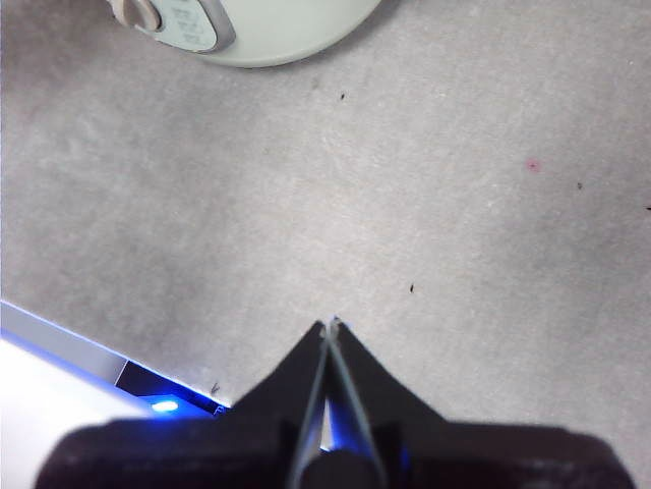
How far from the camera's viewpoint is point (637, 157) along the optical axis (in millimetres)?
352

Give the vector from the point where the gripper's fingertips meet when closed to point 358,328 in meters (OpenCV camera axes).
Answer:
(0.019, 0.038, 0.208)

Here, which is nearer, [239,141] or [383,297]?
[383,297]

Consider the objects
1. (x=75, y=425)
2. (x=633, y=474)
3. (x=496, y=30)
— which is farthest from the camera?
(x=496, y=30)

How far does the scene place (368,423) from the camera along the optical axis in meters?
0.078

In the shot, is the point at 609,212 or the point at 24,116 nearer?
the point at 609,212

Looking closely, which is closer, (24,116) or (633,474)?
(633,474)

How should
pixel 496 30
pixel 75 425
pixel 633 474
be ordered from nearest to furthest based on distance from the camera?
pixel 633 474 < pixel 75 425 < pixel 496 30

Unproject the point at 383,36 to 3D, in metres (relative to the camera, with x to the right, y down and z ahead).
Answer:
(0.042, -0.174, 0.387)

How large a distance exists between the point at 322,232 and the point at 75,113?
0.236 m

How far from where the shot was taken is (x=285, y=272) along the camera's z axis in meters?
0.354

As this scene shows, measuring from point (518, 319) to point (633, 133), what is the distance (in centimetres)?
17.1

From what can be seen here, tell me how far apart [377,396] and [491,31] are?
1.238 ft

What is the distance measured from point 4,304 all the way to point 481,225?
1.237ft

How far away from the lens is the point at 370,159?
0.367 metres

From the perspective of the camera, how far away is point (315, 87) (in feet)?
1.254

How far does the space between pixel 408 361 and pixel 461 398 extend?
44 mm

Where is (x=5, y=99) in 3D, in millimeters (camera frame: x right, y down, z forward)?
(-285, -125, 398)

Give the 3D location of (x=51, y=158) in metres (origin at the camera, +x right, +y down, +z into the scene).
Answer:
(-0.235, -0.070, 0.384)

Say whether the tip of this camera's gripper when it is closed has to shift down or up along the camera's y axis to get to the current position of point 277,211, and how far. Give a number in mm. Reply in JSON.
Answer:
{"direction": "up", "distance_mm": 51}

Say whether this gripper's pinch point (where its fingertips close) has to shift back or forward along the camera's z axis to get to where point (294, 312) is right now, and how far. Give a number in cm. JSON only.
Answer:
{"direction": "forward", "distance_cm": 21.3}

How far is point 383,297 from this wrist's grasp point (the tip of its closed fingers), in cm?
21.5

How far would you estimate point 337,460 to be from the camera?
0.229 feet

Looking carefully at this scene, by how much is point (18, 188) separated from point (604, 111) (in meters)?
0.476

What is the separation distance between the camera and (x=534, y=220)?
34.8 cm

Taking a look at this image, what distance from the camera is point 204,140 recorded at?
37.9cm

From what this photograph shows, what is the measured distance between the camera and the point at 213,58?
35.7cm
